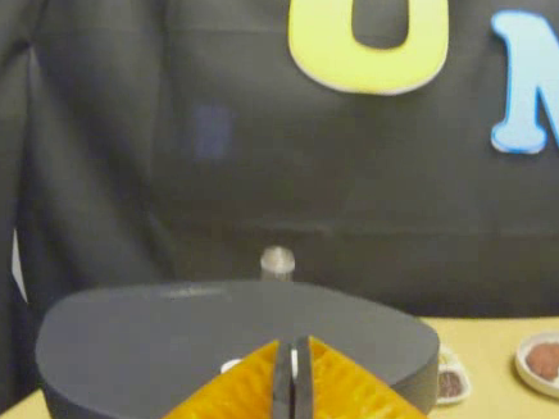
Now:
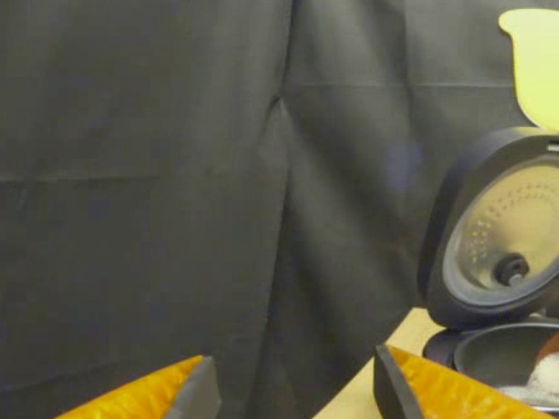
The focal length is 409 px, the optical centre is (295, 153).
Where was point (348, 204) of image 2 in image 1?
[91, 166]
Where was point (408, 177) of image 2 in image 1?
[156, 132]
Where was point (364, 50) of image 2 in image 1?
out of view
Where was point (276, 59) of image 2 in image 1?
[33, 4]
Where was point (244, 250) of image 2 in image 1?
out of view
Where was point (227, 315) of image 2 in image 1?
out of view
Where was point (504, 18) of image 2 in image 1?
out of view
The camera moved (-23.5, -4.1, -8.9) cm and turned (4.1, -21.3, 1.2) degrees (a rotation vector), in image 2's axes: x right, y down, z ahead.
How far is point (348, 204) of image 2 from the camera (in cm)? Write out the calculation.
Match in image 1: (91, 166)
Lens distortion: too large to triangulate
Depth ~ 95.3 cm
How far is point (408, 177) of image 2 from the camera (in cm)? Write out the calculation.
Match in image 1: (156, 132)
Lens distortion: too large to triangulate
Depth ~ 90.1 cm
